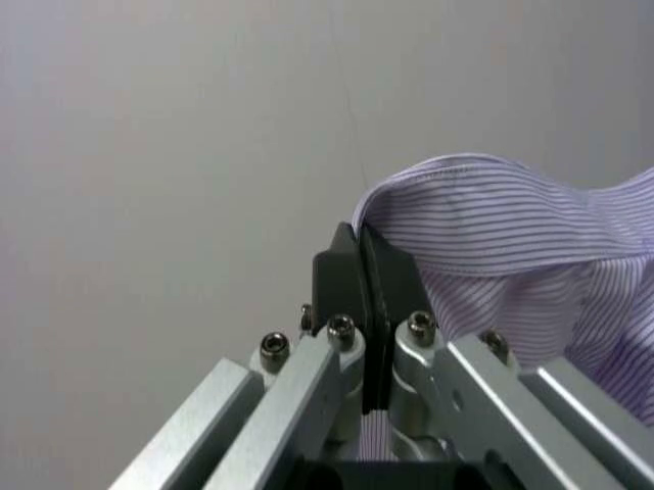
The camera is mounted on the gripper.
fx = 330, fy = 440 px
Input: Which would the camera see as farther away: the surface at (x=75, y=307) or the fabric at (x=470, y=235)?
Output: the surface at (x=75, y=307)
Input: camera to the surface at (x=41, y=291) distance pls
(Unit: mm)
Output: about 524mm
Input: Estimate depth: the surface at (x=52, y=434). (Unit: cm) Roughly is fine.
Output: about 53cm
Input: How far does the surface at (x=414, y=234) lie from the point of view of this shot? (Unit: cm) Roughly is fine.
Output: about 15cm
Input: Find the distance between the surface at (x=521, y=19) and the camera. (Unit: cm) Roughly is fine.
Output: about 50cm
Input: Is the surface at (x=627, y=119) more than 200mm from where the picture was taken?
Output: yes
